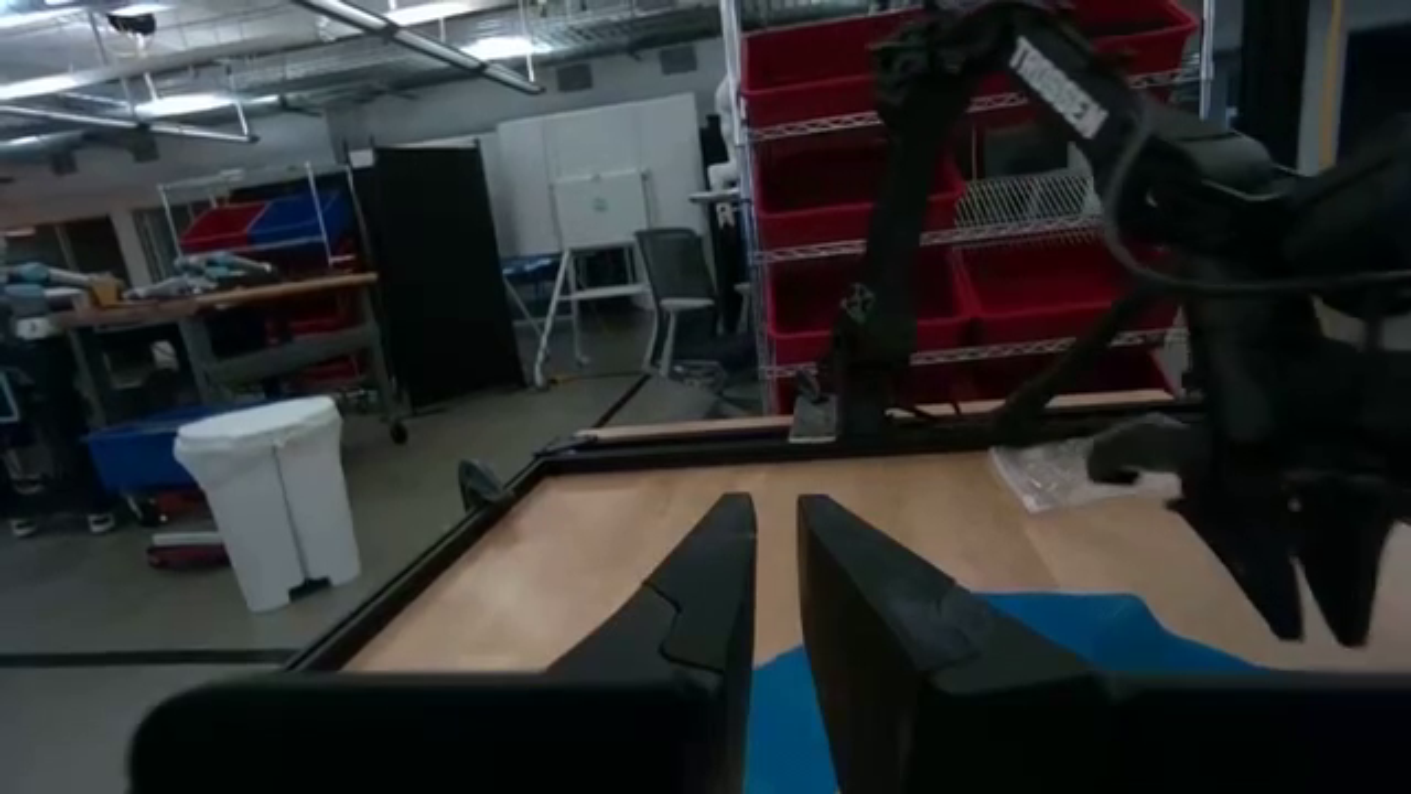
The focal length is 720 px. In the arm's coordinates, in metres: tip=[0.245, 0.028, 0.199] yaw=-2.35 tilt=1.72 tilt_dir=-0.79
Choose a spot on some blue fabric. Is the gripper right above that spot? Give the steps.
Blue fabric: at (1105, 627)
Where the gripper would land: below the image
Error right in the image: about 0.201 m
Error up in the image: about 0.277 m
Image right, in the arm's axes = (cos(yaw), sin(yaw)) = (cos(-2.35), sin(-2.35)) = (-0.703, -0.711)
Image up, in the arm's axes = (-sin(yaw), cos(yaw)) = (0.711, -0.703)
Move = error right * image right + error up * image up = 0.201 * (-0.703, -0.711) + 0.277 * (0.711, -0.703) = (0.056, -0.338) m
New position = tip + move = (0.245, 0.028) + (0.056, -0.338) = (0.301, -0.310) m
Distance to move = sqrt(0.056^2 + (-0.338)^2) = 0.343 m
Lined up (within 0.02 m)? 0.343 >= 0.02, so no
